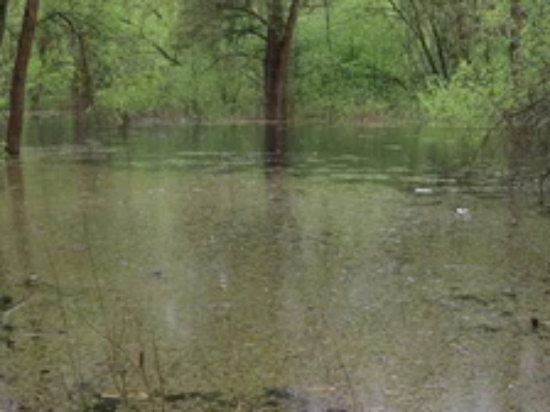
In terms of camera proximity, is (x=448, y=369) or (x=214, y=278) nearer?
(x=448, y=369)

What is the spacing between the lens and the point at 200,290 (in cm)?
622

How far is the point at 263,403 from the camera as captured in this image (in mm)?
4078

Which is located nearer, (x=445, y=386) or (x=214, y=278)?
(x=445, y=386)

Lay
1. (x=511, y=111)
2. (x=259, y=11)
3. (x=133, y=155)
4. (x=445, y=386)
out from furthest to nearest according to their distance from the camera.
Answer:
(x=259, y=11) → (x=133, y=155) → (x=511, y=111) → (x=445, y=386)

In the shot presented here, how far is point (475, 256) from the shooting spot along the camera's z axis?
24.0 ft

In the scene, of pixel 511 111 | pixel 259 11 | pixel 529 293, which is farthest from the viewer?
pixel 259 11

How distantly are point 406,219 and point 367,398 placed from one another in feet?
16.9

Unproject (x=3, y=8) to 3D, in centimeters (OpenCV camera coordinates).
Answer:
(-421, -307, 1437)

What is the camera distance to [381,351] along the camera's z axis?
485cm

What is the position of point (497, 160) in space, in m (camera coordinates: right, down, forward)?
(3.32, -0.69, 14.06)

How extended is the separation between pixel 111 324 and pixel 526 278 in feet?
9.57

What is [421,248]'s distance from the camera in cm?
764

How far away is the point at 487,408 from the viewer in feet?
13.2

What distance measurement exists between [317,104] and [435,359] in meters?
25.4

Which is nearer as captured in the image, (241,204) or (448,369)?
(448,369)

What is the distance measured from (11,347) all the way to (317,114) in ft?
81.9

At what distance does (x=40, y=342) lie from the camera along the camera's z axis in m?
4.95

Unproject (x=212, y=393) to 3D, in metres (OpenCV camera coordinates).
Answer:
(-0.27, 0.81, 4.21)

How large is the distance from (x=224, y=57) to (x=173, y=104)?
257cm

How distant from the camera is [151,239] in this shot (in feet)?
26.6

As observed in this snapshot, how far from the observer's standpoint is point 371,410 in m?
3.98

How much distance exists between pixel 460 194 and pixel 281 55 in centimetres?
1609
